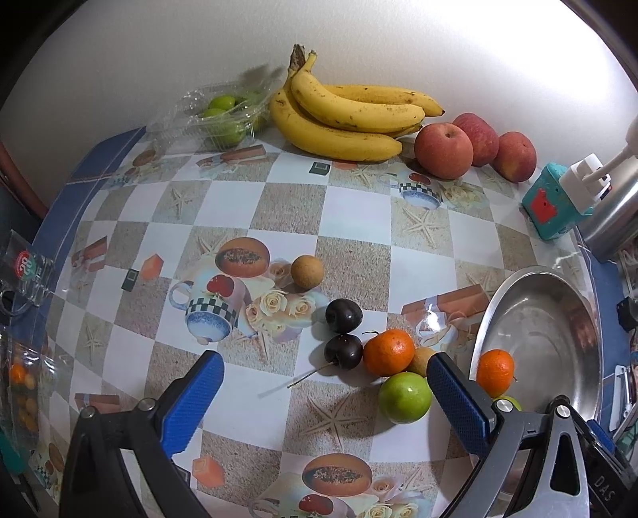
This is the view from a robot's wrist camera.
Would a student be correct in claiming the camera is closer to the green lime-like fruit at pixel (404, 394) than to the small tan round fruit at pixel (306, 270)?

yes

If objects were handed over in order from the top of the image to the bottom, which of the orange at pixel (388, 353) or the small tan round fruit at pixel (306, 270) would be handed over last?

the orange

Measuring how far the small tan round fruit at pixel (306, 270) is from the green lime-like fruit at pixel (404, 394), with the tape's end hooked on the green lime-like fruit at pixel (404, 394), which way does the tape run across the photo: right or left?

left

